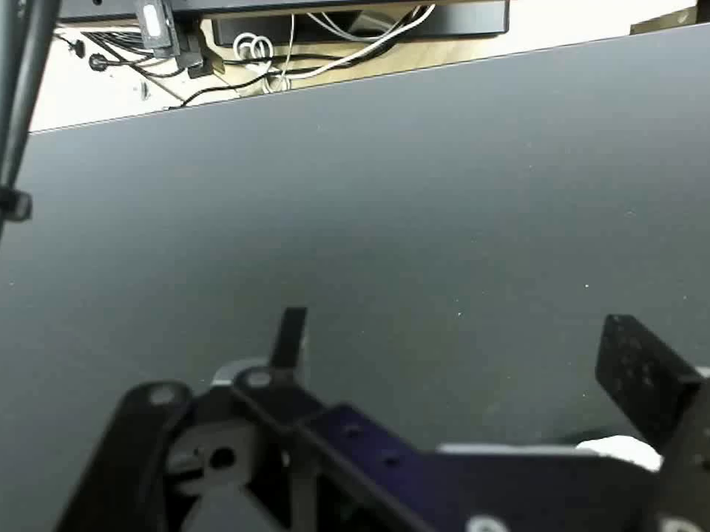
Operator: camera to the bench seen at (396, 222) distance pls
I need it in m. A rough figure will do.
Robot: 0.47 metres
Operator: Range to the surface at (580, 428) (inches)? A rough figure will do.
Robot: 22 inches
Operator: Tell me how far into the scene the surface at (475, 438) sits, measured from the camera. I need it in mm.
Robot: 541 millimetres
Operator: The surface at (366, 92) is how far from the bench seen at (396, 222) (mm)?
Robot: 111 millimetres
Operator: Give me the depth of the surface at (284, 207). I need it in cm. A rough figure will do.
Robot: 46 centimetres
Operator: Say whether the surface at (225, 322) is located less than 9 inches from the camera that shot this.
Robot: no
